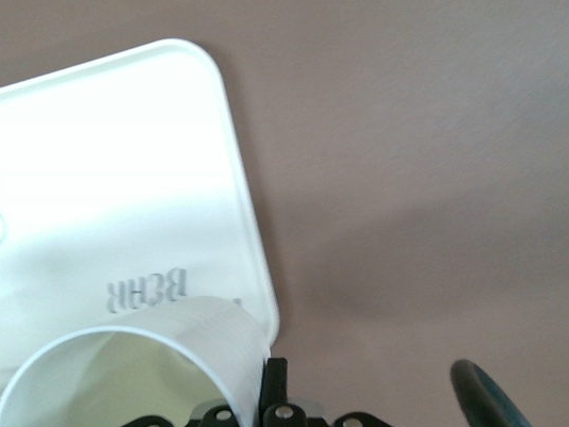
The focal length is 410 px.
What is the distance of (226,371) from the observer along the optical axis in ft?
0.385

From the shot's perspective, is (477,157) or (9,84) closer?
(477,157)

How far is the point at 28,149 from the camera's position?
0.295 metres

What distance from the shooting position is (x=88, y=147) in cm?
28.8

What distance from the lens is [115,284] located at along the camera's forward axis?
0.978ft

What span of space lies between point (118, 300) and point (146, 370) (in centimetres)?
13.2

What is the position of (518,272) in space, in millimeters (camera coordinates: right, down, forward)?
(151, 38, 261)

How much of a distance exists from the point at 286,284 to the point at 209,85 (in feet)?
0.464

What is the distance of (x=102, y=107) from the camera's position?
283 millimetres

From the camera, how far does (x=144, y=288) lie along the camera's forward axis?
0.295 m

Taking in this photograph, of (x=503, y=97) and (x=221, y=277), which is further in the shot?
(x=221, y=277)

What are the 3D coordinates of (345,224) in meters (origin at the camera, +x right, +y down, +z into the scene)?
(0.041, 0.007, 0.273)

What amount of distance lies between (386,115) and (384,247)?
0.278 ft

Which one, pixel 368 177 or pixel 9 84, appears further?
pixel 9 84

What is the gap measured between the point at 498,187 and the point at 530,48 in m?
0.084

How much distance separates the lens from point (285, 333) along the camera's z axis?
11.31 inches

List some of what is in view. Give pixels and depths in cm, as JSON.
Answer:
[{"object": "tray", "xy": [85, 184], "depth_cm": 29.2}]

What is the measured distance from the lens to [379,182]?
26.7 centimetres
